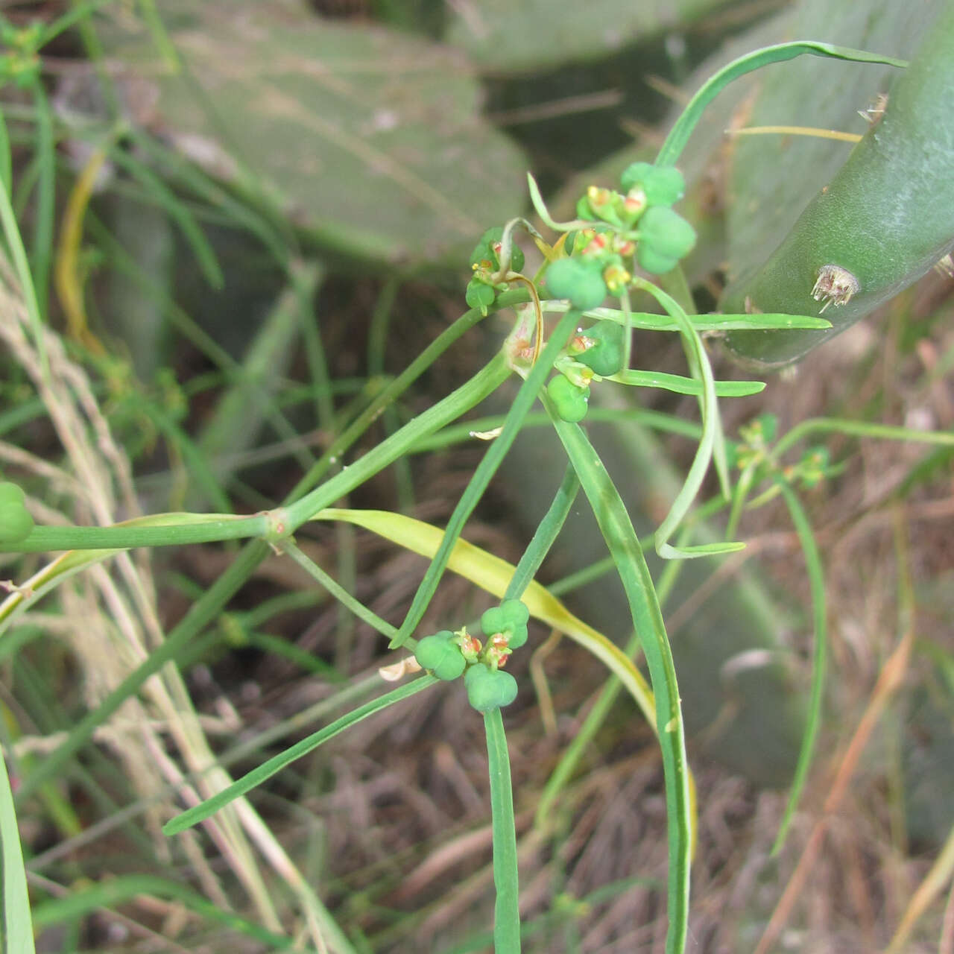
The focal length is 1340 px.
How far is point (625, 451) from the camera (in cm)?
22.2
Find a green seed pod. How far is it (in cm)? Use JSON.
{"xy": [654, 182], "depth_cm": 10.2}
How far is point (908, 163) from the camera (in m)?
0.11
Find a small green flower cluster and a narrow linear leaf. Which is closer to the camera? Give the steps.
Small green flower cluster: pixel (610, 271), depth ≈ 10.3 cm
Narrow linear leaf: pixel (817, 656), depth ≈ 16.8 cm
Comparison: 10.3 < 16.8
Closer to the camera: small green flower cluster
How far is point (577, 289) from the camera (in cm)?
9.7
